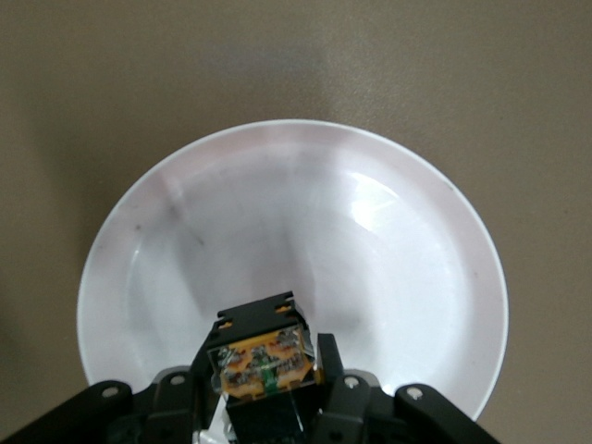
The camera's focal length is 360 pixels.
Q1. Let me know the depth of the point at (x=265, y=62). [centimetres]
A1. 14.8 centimetres.

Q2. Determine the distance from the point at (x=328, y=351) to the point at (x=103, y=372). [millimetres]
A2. I get 105 millimetres.

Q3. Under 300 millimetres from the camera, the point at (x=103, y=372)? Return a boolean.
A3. True

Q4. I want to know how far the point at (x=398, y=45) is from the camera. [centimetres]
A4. Roughly 14.8 centimetres from the viewpoint.

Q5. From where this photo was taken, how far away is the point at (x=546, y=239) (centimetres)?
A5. About 16.6 centimetres.

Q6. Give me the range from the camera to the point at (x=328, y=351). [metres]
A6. That's 0.139 metres.

